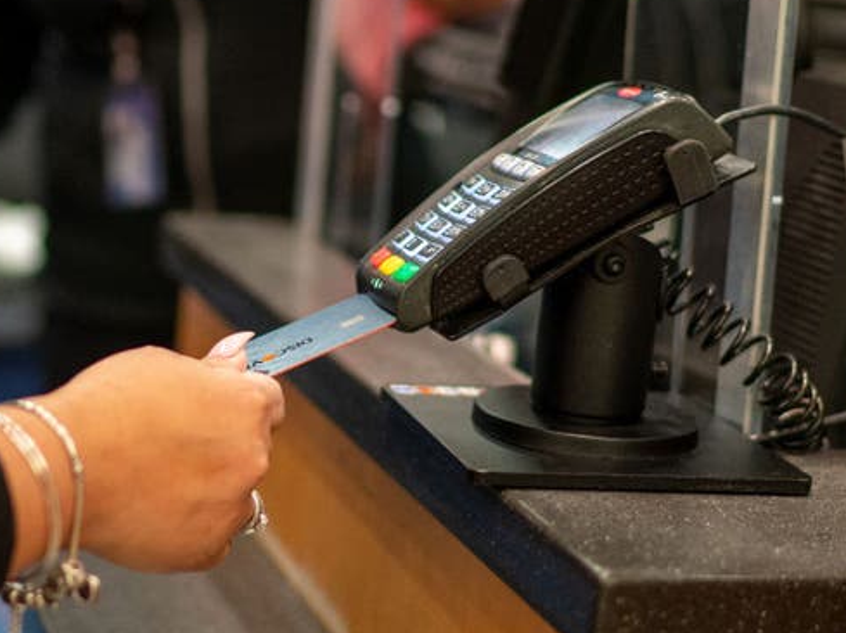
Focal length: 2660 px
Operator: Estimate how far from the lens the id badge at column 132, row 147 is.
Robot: 2.306 m
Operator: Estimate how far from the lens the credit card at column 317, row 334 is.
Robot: 1.157 m
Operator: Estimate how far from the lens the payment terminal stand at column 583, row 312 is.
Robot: 1.180 m
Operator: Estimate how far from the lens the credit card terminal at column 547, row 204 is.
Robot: 1.133 m
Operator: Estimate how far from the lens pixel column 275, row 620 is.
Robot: 1.488 m
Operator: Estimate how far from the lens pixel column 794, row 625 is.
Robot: 1.084 m
